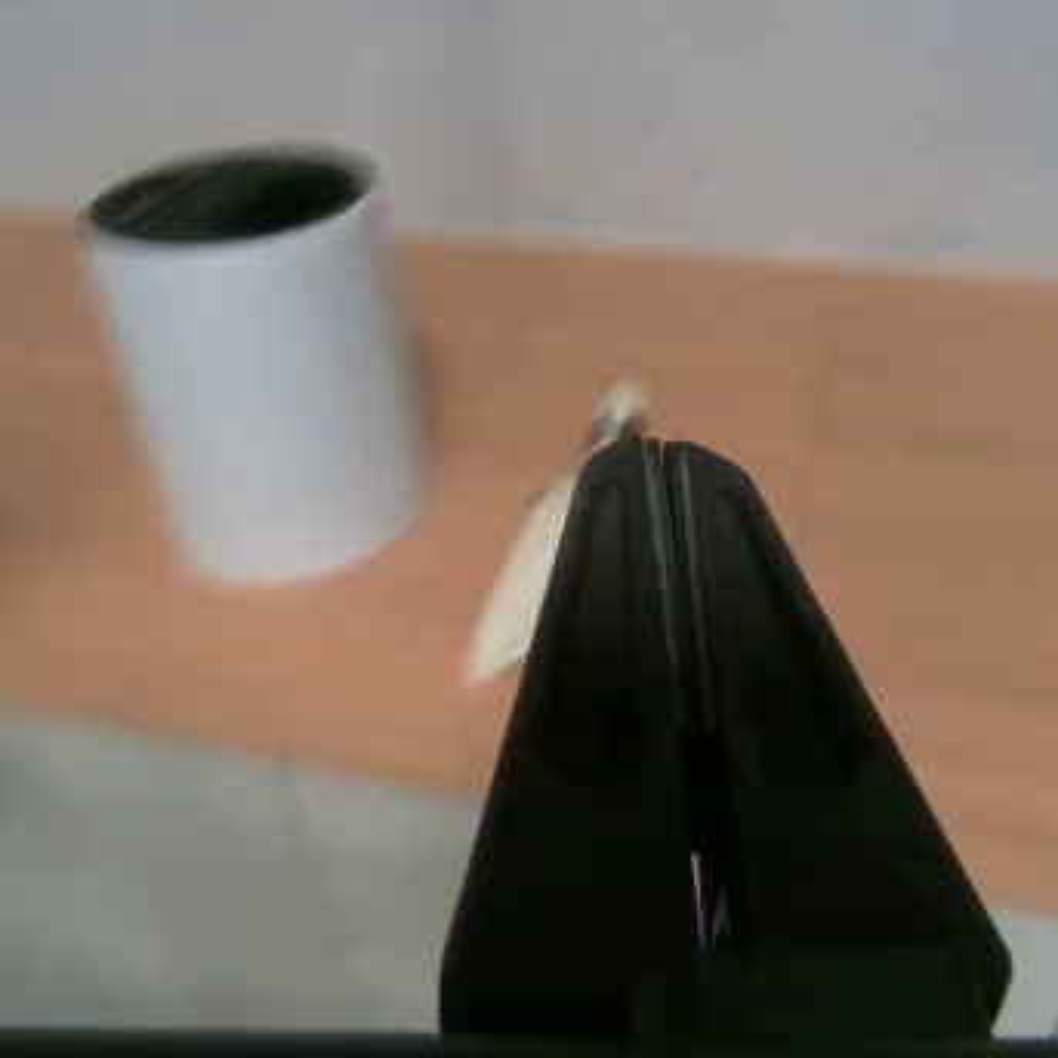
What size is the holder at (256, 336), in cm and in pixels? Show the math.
Real size ≈ 22.7 cm
Edge pixels: (215, 152), (311, 576)
Size in pixels = √((311 − 215)² + (576 − 152)²) = 435 px
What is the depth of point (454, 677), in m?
0.475
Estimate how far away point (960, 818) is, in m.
0.404
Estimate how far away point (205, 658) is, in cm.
49.1
